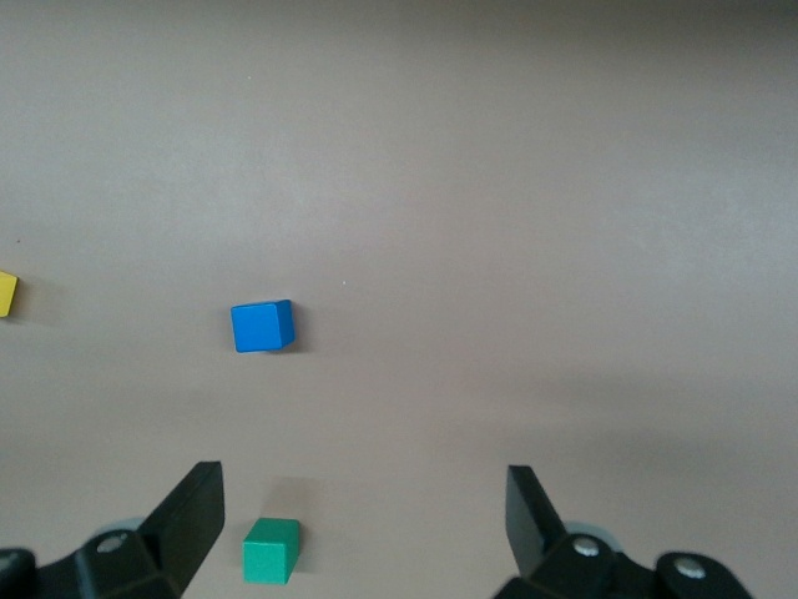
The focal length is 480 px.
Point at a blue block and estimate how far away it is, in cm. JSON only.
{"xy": [262, 326], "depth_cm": 50.0}
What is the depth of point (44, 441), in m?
0.581
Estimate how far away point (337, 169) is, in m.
0.532
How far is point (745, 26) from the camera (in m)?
0.496
